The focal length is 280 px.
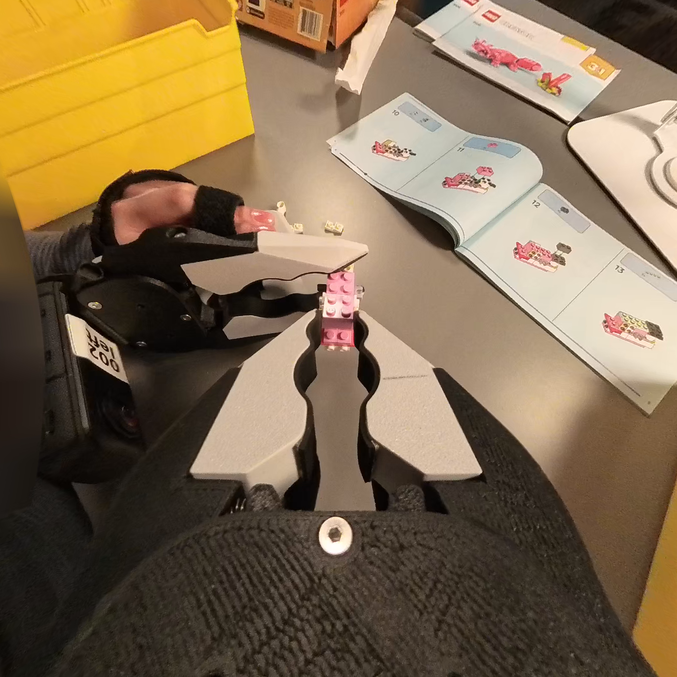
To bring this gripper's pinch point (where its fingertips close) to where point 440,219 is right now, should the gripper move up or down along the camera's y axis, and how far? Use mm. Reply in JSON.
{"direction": "up", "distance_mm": 93}

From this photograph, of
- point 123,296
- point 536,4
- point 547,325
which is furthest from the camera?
point 536,4

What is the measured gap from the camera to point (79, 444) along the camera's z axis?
0.371 ft

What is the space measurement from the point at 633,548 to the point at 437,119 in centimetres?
42.2

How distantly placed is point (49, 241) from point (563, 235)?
1.359 ft

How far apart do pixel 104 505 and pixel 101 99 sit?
30.6 cm

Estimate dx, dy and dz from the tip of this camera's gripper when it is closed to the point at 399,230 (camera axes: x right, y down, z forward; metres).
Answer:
(0.060, -0.091, 0.123)

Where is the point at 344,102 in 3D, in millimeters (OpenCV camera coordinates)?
(7, -278, 335)

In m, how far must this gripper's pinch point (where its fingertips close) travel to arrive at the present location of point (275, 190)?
0.206

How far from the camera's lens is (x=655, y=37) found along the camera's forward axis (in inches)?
59.73

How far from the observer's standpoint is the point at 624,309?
0.246 metres

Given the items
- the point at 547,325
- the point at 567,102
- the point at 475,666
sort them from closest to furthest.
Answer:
1. the point at 475,666
2. the point at 547,325
3. the point at 567,102

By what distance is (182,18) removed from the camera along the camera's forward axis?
0.323m

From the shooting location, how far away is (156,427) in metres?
0.216

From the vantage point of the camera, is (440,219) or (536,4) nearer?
(440,219)

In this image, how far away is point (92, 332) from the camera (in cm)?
15.8

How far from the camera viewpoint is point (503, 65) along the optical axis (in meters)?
0.348

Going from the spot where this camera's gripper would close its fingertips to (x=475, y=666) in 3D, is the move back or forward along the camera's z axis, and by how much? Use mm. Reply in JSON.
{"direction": "back", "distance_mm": 116}

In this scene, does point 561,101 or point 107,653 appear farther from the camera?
point 561,101

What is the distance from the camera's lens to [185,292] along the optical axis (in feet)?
0.530

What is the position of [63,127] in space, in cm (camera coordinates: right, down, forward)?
(-21.6, -16.6, 22.3)

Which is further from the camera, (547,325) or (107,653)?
(547,325)

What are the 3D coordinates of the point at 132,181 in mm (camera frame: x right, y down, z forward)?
(-126, -96, 173)

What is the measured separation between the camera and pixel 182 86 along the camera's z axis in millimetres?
243

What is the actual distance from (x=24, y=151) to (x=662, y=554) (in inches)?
21.16

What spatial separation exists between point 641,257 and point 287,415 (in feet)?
1.188

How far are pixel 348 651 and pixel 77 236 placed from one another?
0.251 meters
